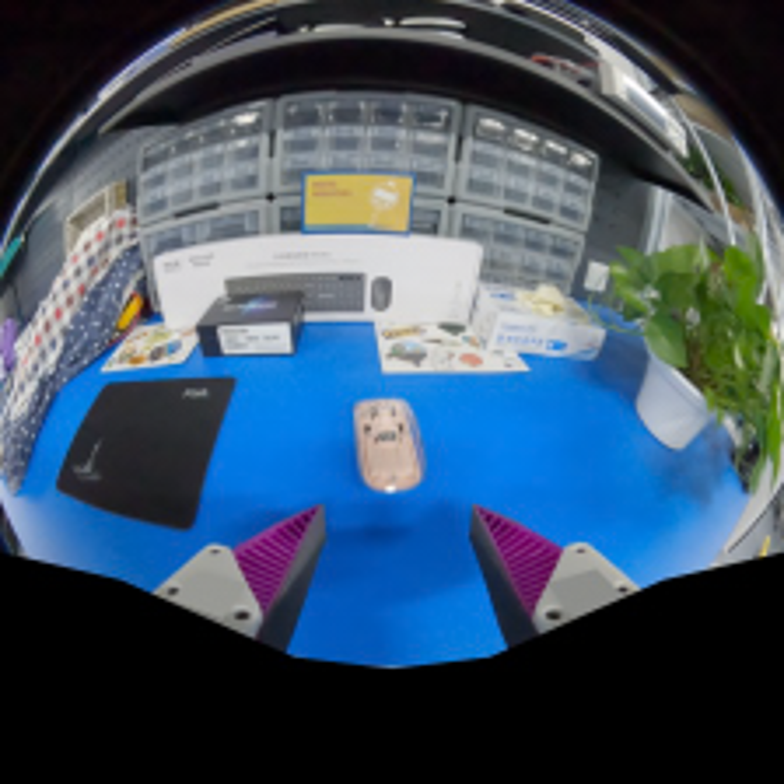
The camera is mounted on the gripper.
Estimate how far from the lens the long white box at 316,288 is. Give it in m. 0.432 meters.
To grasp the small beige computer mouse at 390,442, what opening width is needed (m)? 0.057 meters.
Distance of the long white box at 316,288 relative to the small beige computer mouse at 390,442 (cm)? 27.9 centimeters.
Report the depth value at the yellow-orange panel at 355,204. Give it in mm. 358 millimeters.
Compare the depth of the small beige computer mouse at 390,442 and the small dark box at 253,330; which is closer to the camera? The small beige computer mouse.
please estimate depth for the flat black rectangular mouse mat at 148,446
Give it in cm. 24.8 centimeters.
